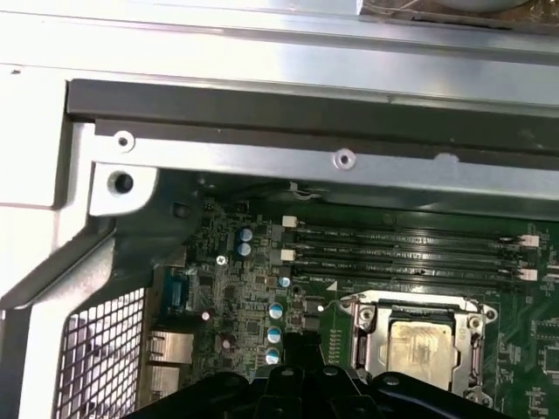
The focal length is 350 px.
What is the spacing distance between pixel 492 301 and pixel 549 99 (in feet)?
0.527

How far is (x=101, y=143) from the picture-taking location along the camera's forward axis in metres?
0.079

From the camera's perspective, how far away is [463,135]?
7.7 cm

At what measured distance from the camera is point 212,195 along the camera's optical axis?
21.5 centimetres

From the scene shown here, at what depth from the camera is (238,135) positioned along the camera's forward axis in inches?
3.06

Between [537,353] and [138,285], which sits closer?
[138,285]

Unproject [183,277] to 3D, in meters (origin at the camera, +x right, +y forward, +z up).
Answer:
(-0.060, 0.221, -0.041)

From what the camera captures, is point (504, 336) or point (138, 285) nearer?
point (138, 285)

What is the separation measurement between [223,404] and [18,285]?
0.061m

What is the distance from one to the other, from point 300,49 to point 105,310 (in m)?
0.217

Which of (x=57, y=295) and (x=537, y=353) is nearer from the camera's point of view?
(x=57, y=295)

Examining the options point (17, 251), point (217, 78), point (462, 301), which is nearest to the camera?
point (17, 251)

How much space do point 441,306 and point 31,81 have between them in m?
0.233

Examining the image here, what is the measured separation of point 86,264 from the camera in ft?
0.304

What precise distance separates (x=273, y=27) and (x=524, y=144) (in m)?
0.226

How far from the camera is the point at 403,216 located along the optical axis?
0.224 m

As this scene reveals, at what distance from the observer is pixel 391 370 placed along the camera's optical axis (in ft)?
0.699

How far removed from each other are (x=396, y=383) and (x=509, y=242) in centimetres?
16.1

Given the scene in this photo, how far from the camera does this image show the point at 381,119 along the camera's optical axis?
7.7 centimetres

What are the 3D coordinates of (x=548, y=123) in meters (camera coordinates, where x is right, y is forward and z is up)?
(0.061, 0.076, 0.020)

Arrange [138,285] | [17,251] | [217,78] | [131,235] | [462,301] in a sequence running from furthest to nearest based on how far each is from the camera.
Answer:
[217,78] → [462,301] → [138,285] → [131,235] → [17,251]

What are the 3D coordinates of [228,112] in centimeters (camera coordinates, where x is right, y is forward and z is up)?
(-1.1, 7.7, 2.2)

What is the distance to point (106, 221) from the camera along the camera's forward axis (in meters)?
0.086
